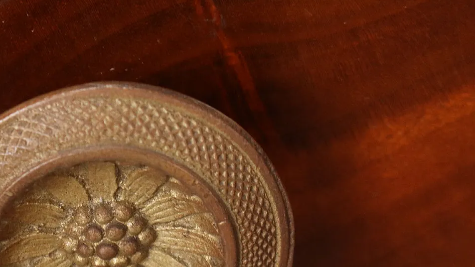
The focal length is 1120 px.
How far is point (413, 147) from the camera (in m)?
0.129
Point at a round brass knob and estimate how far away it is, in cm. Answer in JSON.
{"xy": [108, 236], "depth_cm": 12.1}
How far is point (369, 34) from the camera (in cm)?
12.3
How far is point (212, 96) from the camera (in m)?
0.126
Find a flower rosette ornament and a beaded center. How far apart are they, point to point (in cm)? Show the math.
Flower rosette ornament: at (106, 260), depth: about 12.2 cm
Beaded center: at (107, 240), depth: about 12.1 cm
Difference across the image: about 0.2 cm
Depth difference = 12.2 - 12.1 = 0.1 cm
Distance = sqrt(difference across the image^2 + depth difference^2) = sqrt(0.2^2 + 0.1^2) = 0.2 cm
